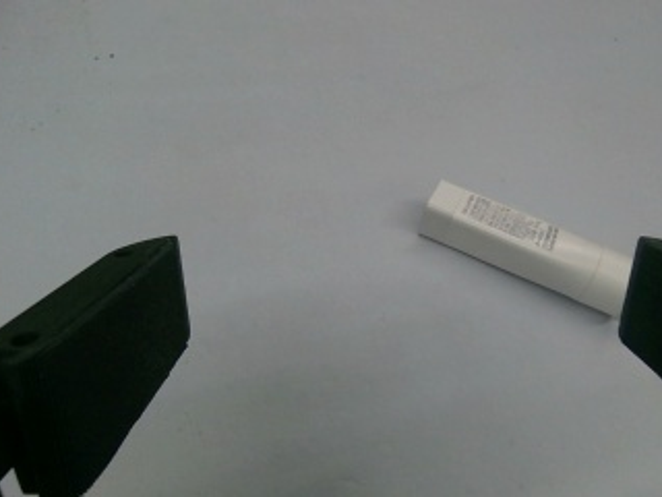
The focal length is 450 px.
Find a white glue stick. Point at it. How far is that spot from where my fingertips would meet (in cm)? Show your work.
Where the fingertips would meet: pixel (414, 256), depth ≈ 11.2 cm
White glue stick: pixel (470, 222), depth ≈ 18.5 cm
Forward = object depth - fingertip depth = 18.5 - 11.2 = 7.3 cm
Right of the fingertips ≈ 3.0 cm
Down from the fingertips ≈ -1.3 cm
Distance = √(forward² + right² + down²) = √(7.3² + 3.0² + (-1.3)²) = 8.0 cm
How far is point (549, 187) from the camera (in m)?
0.230
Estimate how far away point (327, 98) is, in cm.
24.9
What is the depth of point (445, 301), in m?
0.182
